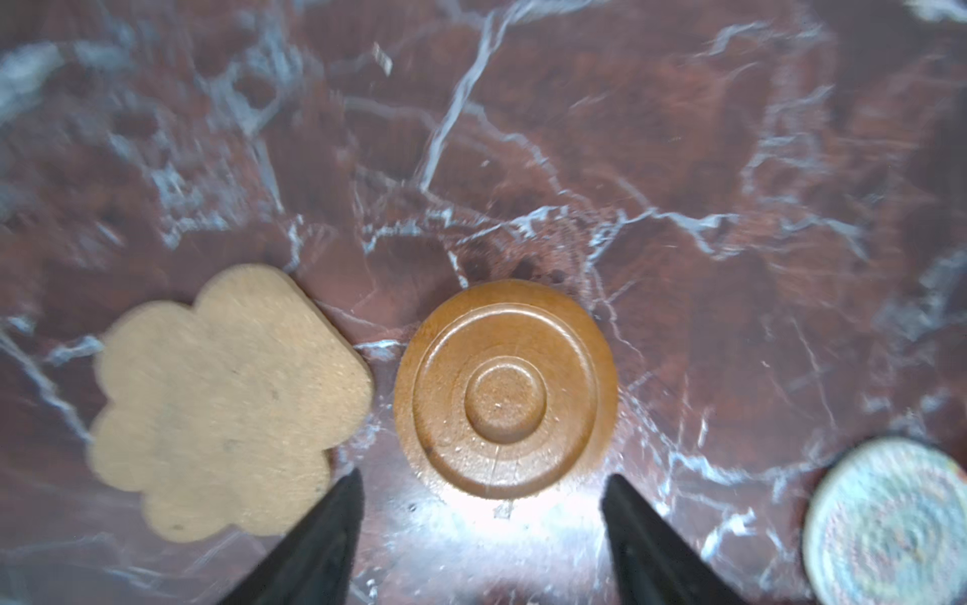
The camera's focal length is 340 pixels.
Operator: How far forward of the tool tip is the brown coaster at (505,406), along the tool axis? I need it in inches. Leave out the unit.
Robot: 2.7
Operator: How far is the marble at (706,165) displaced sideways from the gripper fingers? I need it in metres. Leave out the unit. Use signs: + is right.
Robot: 0.116
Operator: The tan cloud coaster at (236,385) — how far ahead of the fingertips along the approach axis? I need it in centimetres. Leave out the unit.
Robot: 6.5
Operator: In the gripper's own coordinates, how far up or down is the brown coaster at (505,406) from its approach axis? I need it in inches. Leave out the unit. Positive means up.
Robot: -1.3
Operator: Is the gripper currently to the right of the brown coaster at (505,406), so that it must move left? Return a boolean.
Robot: false
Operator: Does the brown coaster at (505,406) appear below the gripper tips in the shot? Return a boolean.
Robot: false
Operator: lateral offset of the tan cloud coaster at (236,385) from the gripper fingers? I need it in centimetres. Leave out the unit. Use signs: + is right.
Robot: -11.2
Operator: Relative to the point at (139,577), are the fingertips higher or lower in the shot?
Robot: higher
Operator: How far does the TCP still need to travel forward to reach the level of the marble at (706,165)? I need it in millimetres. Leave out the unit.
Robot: 120
